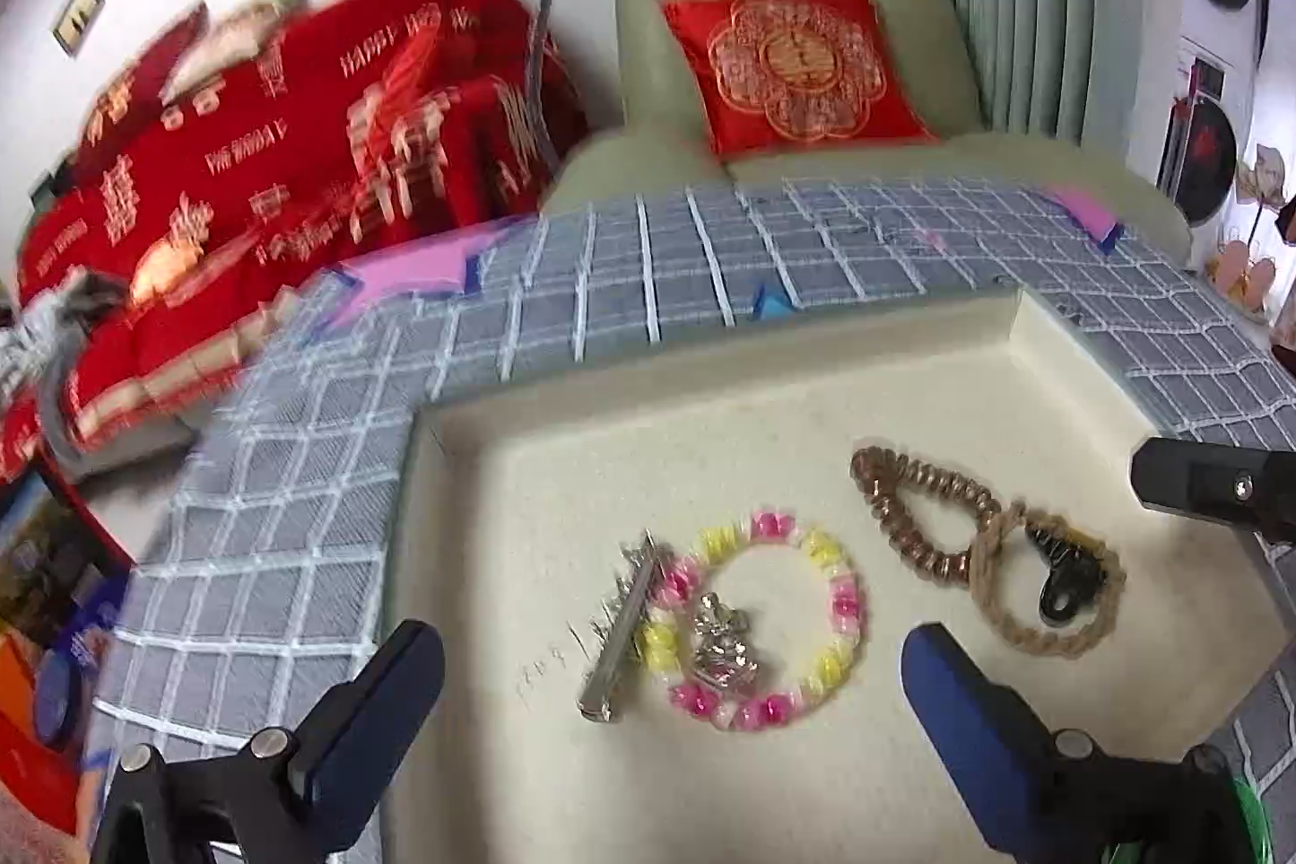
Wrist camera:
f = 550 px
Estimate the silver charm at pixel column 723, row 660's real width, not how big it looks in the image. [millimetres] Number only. 16
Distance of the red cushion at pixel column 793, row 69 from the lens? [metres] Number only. 0.742
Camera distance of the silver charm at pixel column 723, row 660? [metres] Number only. 0.152
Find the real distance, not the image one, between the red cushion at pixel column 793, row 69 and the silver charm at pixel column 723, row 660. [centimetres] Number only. 95.5
